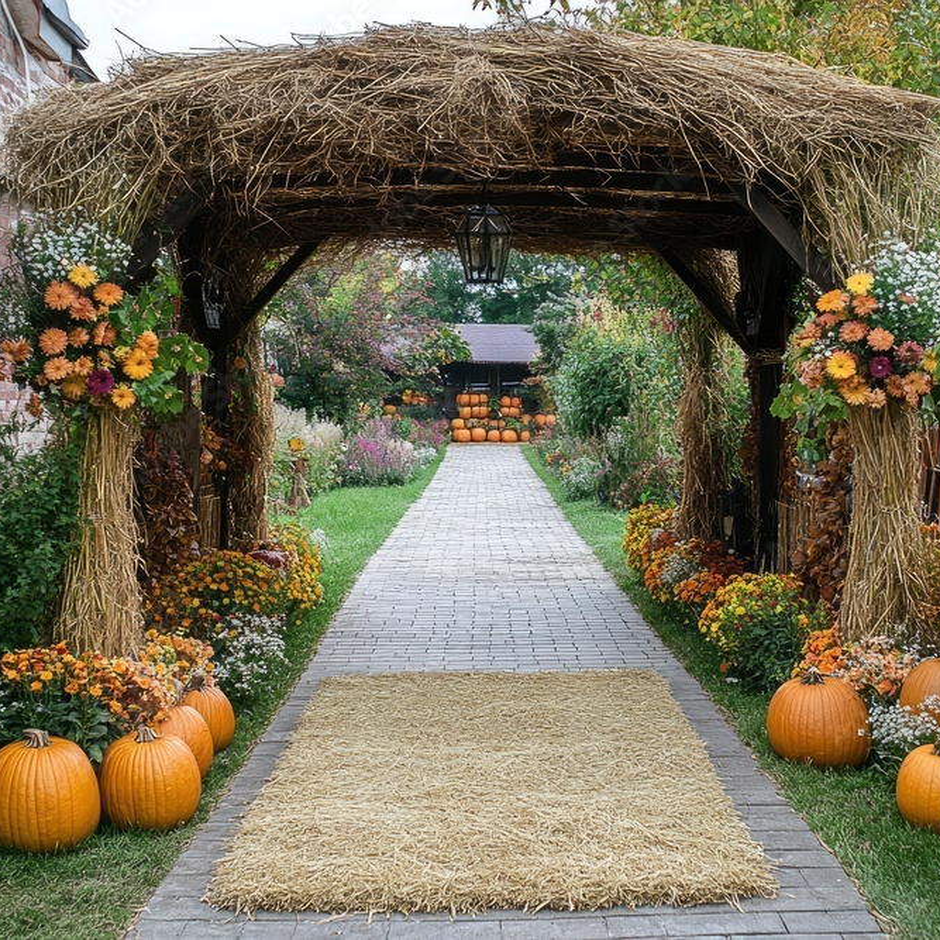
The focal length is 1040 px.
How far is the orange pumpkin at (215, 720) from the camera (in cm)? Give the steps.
Endpoints: (188, 690), (226, 748)
Actual span ~ 32.1 cm
Apparent span = sqrt((226 - 188)**2 + (748 - 690)**2) = 69 px
Depth = focal length * actual span / apparent span = 1040 * 32.1 / 69 = 483.8 cm
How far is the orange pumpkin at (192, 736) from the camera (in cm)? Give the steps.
Endpoints: (159, 714), (210, 766)
Actual span ~ 30.7 cm
Apparent span = sqrt((210 - 159)**2 + (766 - 714)**2) = 73 px
Depth = focal length * actual span / apparent span = 1040 * 30.7 / 73 = 437.4 cm
